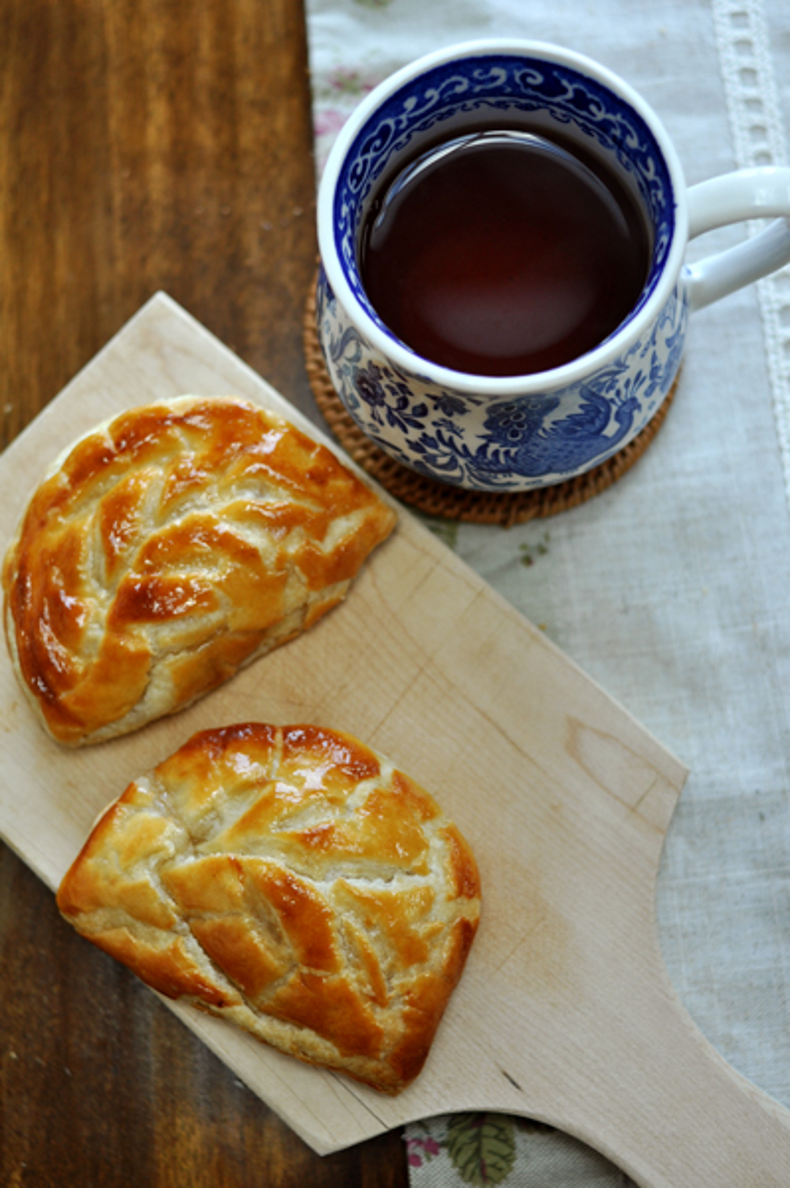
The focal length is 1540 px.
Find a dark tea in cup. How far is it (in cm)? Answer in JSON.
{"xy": [503, 252], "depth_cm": 40.9}
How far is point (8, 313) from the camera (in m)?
0.51
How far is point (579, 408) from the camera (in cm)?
39.5
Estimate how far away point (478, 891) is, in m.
0.44
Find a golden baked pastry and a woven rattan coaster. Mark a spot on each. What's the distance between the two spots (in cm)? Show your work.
Golden baked pastry: pixel (288, 893), depth ≈ 42.1 cm
Woven rattan coaster: pixel (456, 495), depth ≈ 47.4 cm
Difference across the image ≈ 12.2 cm
Depth difference = 47.4 - 42.1 = 5.3 cm
Distance = sqrt(difference across the image^2 + depth difference^2) = sqrt(12.2^2 + 5.3^2) = 13.3 cm
